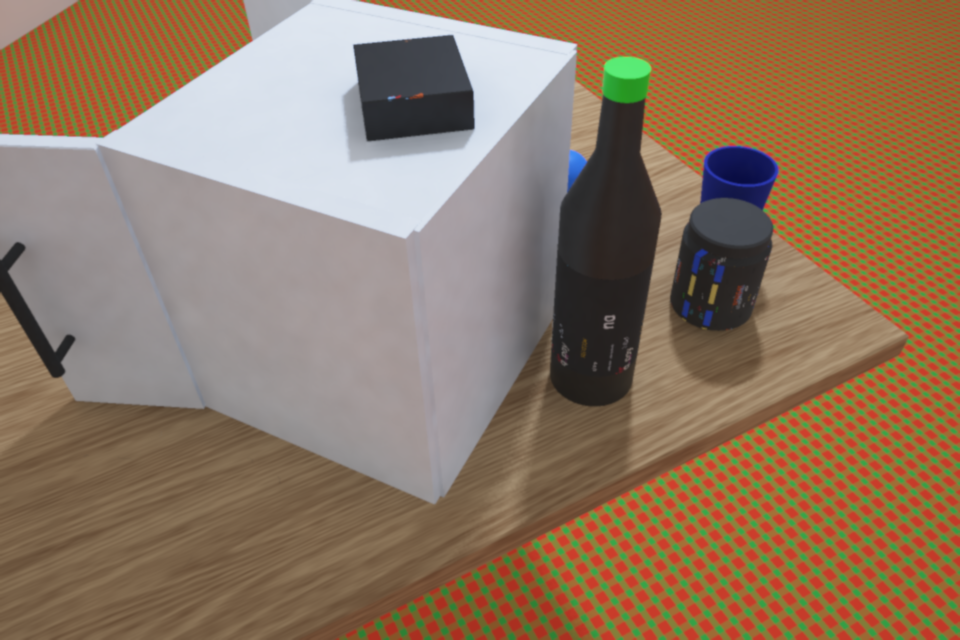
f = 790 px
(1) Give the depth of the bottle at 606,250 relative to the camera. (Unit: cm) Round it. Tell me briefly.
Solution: Close to 57 centimeters.
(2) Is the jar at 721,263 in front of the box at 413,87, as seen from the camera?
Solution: Nope.
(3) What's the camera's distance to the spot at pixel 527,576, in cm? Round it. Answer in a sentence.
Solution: It's 146 centimeters away.
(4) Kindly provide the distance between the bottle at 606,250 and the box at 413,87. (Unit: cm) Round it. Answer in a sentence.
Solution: It comes to 18 centimeters.
